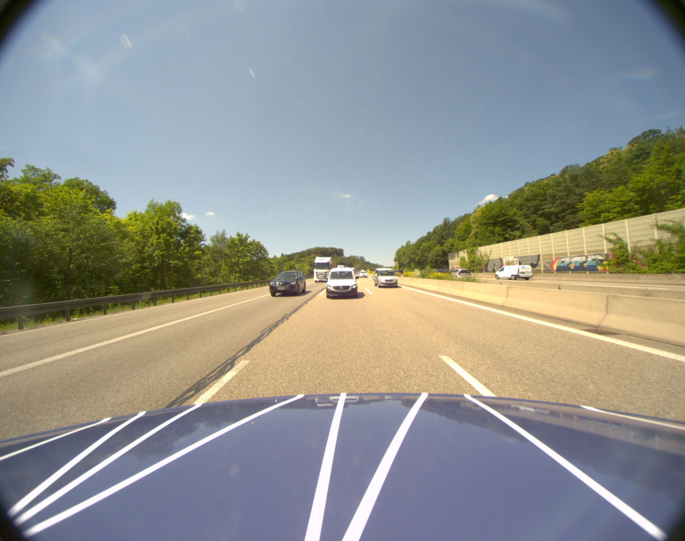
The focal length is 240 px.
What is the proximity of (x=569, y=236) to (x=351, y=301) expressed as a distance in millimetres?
30460

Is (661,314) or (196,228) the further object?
(196,228)

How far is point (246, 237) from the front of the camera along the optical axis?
121ft

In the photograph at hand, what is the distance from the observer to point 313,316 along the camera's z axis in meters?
9.04

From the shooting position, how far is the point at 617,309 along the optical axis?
18.0 feet

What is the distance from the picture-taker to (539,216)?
5642 cm

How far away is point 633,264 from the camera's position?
71.8 ft

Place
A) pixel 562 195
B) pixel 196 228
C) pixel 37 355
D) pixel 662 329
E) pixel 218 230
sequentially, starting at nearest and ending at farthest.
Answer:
pixel 662 329, pixel 37 355, pixel 196 228, pixel 218 230, pixel 562 195

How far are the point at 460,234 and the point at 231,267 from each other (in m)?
50.9

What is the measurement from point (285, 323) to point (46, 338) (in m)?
6.55

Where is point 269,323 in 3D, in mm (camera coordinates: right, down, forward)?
(-2447, 1680, 7970)

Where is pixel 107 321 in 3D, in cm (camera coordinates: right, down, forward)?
(-879, 181, 896)

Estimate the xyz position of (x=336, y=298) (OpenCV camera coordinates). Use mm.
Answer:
(-468, 1545, 14832)

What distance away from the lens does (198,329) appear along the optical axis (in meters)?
7.38

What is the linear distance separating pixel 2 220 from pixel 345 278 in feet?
62.6

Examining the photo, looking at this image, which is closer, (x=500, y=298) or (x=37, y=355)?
(x=37, y=355)

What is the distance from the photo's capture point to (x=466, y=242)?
2174 inches

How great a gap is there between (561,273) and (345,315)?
33537 mm

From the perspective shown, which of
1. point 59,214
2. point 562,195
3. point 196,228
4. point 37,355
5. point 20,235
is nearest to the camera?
point 37,355

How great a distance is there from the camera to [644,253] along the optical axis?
2106 centimetres

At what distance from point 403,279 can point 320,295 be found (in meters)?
13.2

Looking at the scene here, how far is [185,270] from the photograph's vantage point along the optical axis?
78.7ft

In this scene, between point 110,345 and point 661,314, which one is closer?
point 661,314
